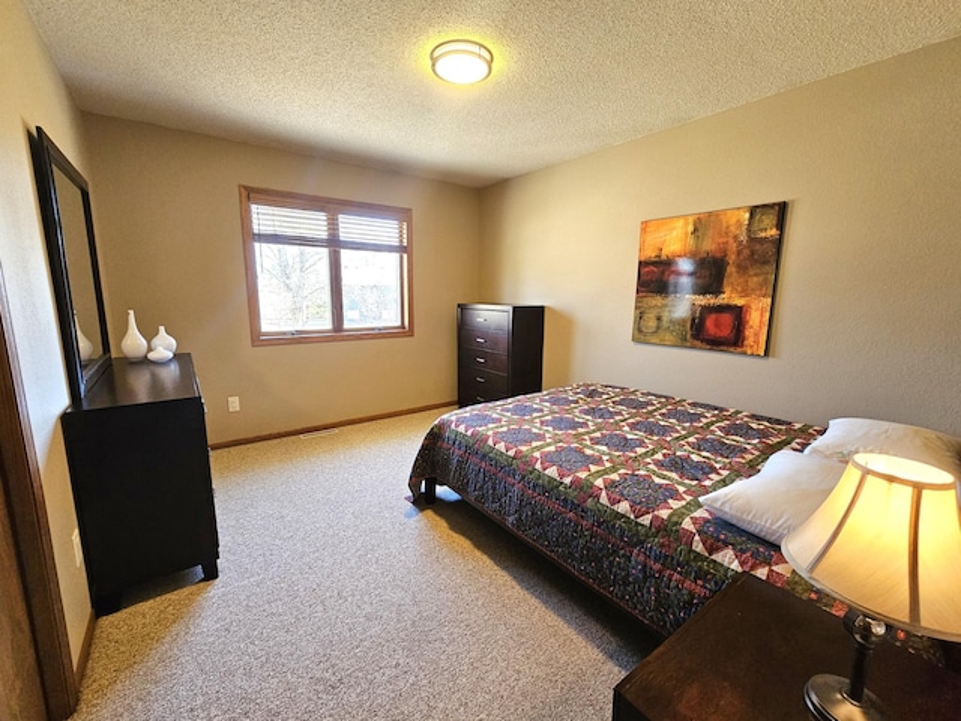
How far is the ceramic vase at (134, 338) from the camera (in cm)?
260.4
